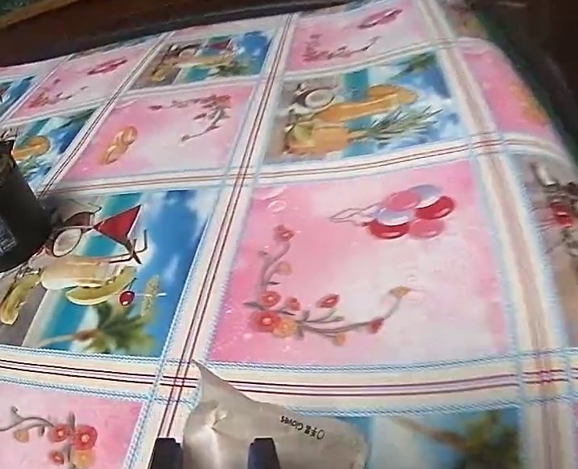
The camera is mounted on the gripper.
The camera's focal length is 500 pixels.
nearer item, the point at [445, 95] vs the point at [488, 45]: the point at [445, 95]
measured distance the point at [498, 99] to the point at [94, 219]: 26.9 centimetres
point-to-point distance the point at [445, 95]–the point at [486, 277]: 15.8 centimetres
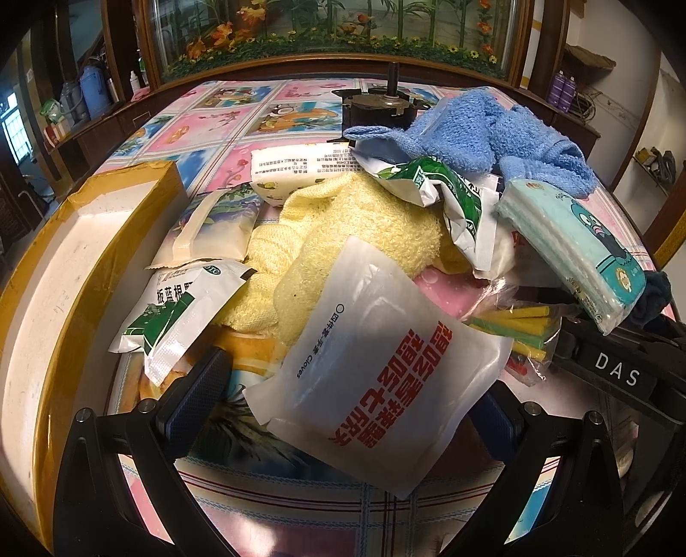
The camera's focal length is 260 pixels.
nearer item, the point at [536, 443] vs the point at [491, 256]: the point at [536, 443]
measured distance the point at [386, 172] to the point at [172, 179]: 14.3 centimetres
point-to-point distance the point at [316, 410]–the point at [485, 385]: 6.0 centimetres
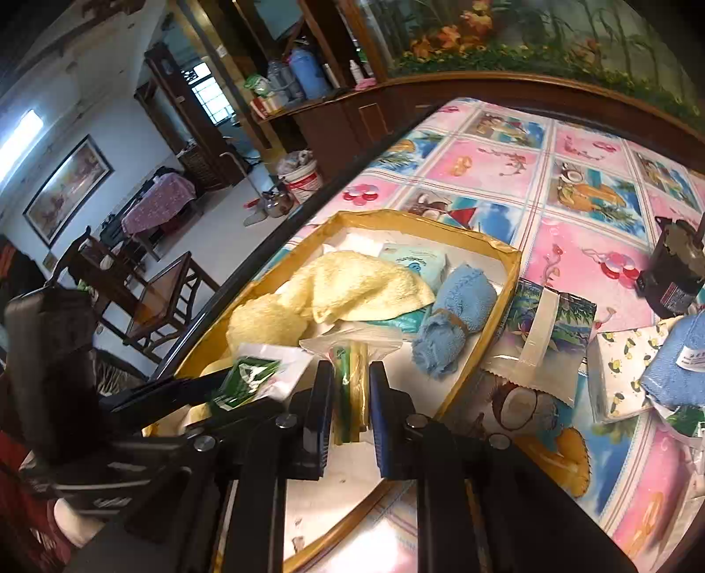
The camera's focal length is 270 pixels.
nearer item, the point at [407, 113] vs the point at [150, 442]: the point at [150, 442]
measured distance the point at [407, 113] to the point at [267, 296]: 134.8 centimetres
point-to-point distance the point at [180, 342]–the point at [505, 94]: 129.8 centimetres
